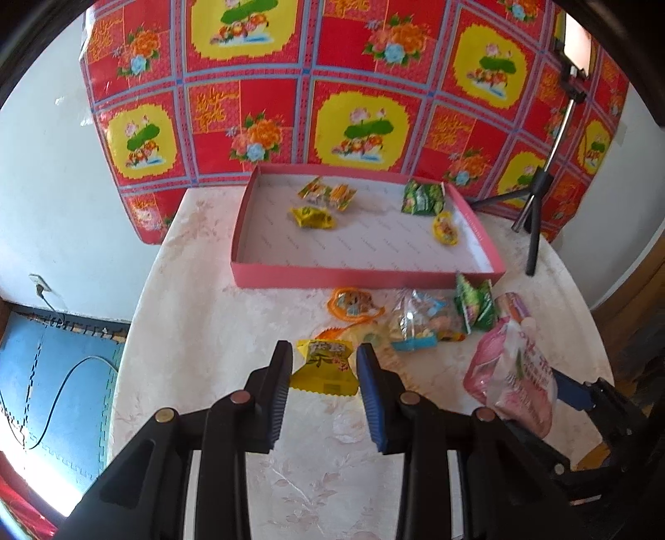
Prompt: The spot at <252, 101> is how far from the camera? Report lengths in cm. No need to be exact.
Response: 23 cm

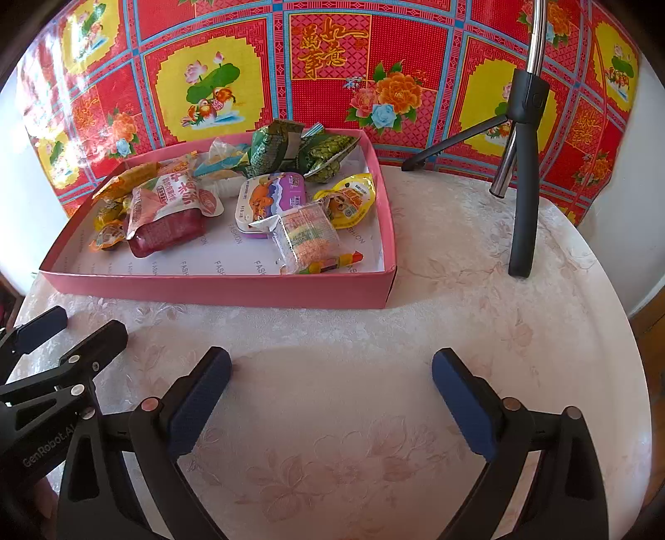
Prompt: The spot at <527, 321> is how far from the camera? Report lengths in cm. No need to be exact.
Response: 13 cm

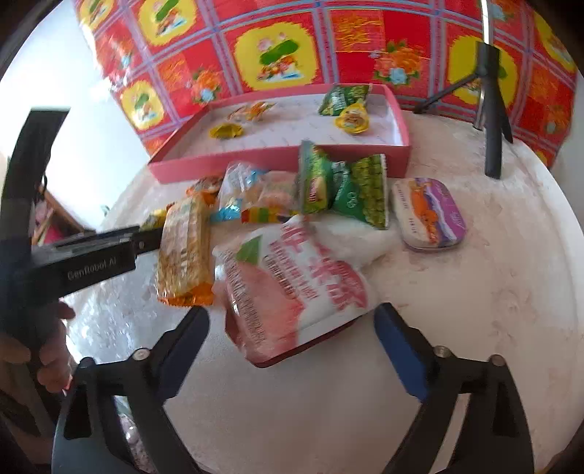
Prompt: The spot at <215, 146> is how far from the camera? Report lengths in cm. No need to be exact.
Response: 26 cm

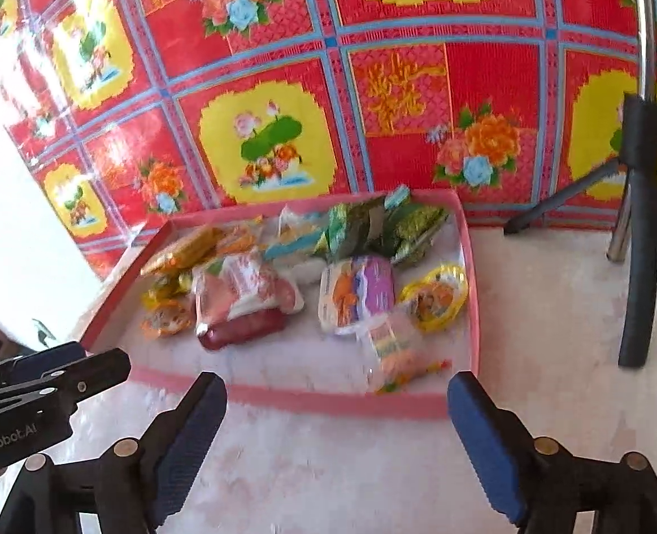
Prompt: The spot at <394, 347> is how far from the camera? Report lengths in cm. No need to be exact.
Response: 17 cm

